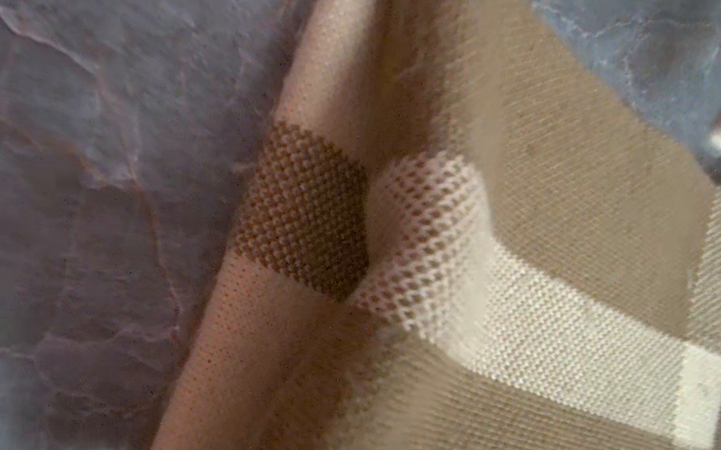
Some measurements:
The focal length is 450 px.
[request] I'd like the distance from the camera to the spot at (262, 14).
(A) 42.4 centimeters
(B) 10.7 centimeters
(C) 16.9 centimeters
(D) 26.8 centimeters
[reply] B
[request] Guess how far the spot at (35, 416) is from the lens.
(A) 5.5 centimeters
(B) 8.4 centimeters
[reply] B
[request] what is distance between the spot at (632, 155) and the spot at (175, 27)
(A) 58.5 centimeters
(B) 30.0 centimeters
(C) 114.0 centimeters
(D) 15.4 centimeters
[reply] D
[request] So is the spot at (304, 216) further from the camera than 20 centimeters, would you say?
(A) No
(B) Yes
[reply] A
